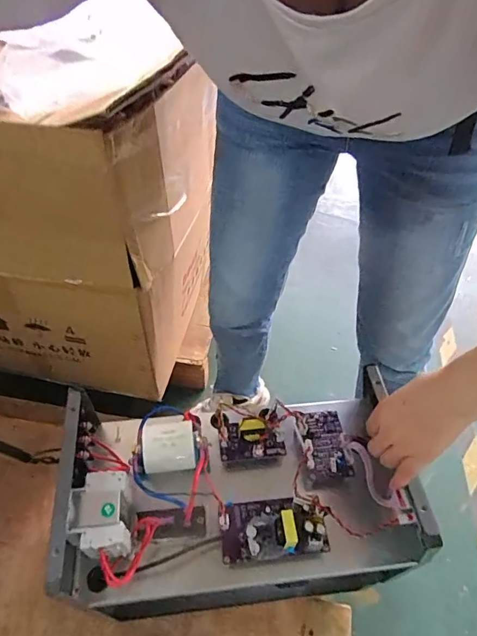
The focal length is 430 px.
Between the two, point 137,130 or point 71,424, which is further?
point 137,130

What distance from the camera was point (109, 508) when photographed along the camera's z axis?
45.2cm

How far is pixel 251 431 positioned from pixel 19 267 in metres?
0.438

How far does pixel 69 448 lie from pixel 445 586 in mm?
760

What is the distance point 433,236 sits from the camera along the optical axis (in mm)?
550

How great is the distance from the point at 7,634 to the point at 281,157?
0.790 m

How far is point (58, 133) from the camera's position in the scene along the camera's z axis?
61.0 centimetres

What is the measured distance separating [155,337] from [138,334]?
33 mm

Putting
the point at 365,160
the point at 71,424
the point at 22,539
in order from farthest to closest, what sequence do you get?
the point at 22,539 → the point at 365,160 → the point at 71,424

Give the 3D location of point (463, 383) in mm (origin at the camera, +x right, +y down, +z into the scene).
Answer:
(208, 60, 402)

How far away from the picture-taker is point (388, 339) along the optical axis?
646 millimetres

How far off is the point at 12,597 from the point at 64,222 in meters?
0.590

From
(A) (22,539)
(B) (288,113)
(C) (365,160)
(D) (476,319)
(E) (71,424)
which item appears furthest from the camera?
(D) (476,319)

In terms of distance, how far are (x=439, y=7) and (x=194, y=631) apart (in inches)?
30.74

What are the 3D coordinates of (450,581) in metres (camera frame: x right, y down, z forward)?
(0.400, 0.498, 0.812)

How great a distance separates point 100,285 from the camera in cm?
72.9

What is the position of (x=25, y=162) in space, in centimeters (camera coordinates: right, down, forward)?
(-29.7, -21.6, 60.4)

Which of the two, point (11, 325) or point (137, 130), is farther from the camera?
point (11, 325)

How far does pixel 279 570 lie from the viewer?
514 millimetres

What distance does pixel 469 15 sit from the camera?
0.198m

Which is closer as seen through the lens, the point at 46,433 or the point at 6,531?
the point at 6,531

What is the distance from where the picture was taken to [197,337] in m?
1.024

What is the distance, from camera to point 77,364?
867mm
